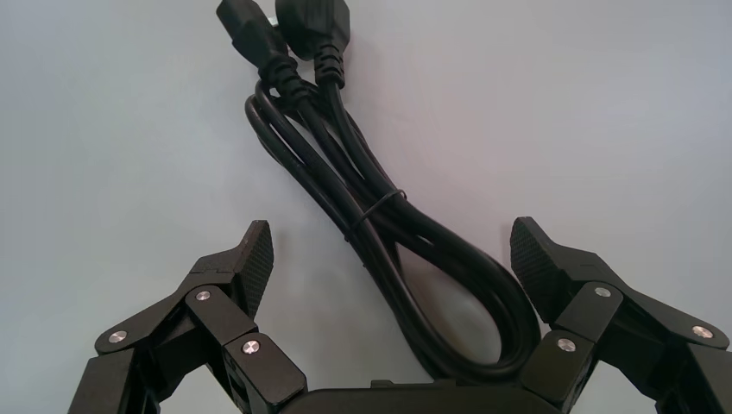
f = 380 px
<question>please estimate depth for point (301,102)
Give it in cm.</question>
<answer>roughly 19.5cm</answer>
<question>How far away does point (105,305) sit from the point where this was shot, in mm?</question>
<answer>roughly 215mm</answer>
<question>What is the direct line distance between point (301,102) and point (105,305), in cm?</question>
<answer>roughly 16.3cm</answer>
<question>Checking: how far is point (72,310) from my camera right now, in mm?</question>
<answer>roughly 217mm</answer>
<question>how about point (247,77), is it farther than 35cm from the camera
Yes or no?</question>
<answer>no</answer>
